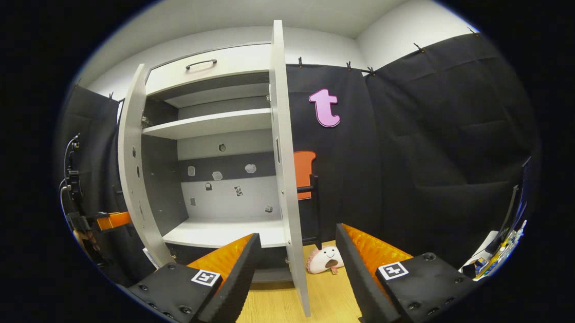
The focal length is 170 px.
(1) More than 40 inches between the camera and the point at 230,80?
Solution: no
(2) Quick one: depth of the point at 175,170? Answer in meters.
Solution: around 0.587 meters
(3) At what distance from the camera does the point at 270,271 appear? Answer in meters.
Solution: around 0.490 meters
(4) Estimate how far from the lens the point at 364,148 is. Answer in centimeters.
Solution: around 90.0 centimeters
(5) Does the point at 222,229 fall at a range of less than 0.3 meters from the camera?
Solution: no
